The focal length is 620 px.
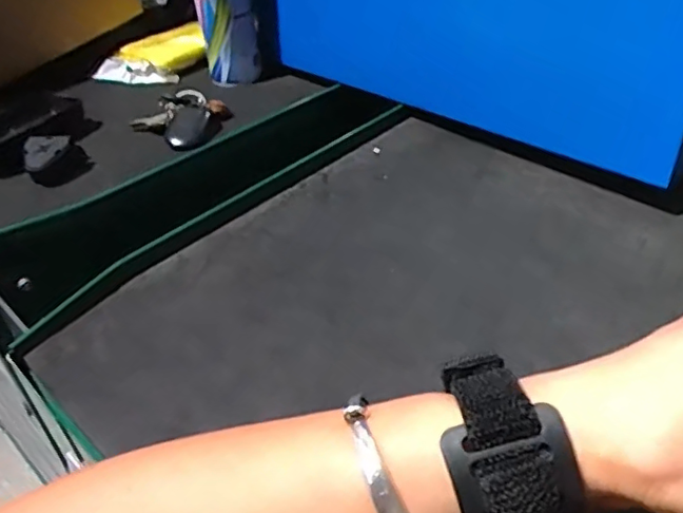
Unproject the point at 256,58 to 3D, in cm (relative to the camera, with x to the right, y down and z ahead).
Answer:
(-8.5, -19.9, 62.7)

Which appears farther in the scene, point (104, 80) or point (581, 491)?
point (104, 80)

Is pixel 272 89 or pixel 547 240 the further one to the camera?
pixel 272 89

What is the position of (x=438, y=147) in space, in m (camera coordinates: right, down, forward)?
(0.078, -0.087, 0.498)

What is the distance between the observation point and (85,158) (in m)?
0.522

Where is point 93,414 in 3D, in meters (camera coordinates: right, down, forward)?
(-0.128, 0.082, 0.323)

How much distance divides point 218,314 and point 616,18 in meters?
0.783

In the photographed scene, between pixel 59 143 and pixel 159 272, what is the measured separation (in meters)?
0.186

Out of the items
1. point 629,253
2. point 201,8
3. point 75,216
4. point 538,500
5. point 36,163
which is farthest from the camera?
point 201,8

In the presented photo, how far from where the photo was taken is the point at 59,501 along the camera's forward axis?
20.9 centimetres

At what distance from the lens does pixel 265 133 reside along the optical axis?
0.574 meters

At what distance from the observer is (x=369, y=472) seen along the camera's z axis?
0.189m

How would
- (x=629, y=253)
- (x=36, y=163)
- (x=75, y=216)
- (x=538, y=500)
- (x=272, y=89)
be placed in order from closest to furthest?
(x=538, y=500), (x=629, y=253), (x=75, y=216), (x=36, y=163), (x=272, y=89)

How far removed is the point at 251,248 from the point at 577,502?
27.3cm

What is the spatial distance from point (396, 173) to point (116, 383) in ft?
0.814

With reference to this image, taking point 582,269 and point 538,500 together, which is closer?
point 538,500

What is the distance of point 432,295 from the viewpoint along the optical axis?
36.6 cm

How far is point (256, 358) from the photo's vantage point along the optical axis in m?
0.327

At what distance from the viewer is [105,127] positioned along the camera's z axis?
58.4cm

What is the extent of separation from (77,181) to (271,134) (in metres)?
0.176

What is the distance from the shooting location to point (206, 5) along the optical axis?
574mm

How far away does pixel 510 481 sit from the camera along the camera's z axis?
0.563 ft

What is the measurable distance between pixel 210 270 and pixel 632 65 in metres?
0.758
